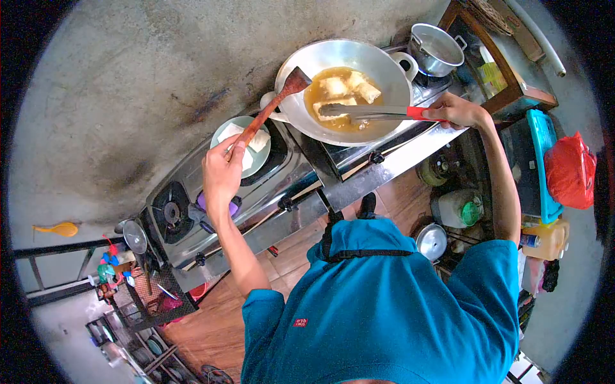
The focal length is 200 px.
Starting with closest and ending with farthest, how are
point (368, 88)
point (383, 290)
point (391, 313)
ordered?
point (391, 313), point (383, 290), point (368, 88)

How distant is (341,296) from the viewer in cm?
28.6

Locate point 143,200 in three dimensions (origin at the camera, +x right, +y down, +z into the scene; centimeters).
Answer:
(-78.6, 2.3, 68.2)

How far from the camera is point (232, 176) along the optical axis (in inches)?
11.48

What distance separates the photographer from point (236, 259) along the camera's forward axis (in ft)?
1.077

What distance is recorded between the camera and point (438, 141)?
0.677 meters

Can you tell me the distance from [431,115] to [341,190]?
0.448 meters

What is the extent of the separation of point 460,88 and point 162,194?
4.435 feet

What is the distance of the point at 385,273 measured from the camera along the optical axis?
1.060ft

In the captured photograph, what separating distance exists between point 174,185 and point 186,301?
0.601 meters

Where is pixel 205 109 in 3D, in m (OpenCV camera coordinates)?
(-0.338, -0.279, 0.528)

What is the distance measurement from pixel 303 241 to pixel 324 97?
110.4 cm

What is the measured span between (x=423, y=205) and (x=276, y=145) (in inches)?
49.86

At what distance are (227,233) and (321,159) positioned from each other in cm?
44.4

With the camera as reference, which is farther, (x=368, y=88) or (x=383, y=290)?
(x=368, y=88)

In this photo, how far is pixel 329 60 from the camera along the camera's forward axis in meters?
0.499

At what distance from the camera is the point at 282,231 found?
70.3cm

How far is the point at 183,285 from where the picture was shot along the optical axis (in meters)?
0.766

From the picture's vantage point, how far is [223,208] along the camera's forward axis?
0.288 meters

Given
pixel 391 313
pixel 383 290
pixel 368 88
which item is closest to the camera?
pixel 391 313

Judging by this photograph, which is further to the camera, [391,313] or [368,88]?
[368,88]

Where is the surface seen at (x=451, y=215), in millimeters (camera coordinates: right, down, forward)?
(990, 140, 1105)
